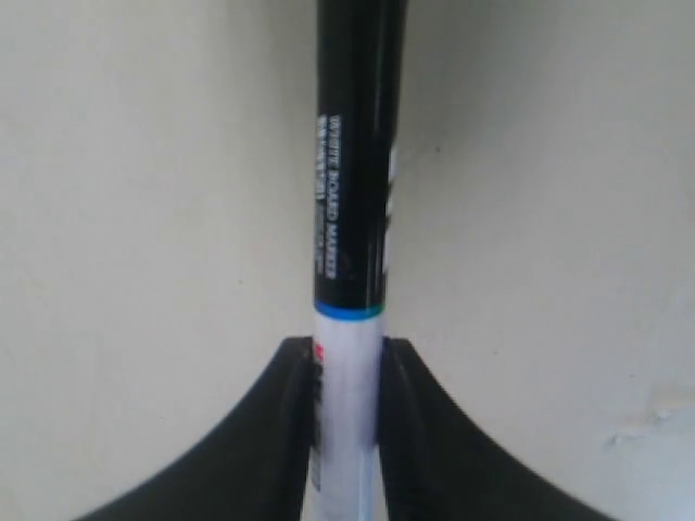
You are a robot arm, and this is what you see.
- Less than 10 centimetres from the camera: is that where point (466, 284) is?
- No.
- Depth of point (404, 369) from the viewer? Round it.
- 10 centimetres.
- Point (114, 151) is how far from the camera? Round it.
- 14 centimetres.
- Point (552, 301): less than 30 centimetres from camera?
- Yes.
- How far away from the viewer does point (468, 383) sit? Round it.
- 19 centimetres.
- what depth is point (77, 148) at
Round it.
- 14 centimetres.
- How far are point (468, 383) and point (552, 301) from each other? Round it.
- 4 centimetres.
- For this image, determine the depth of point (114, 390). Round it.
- 18 centimetres.
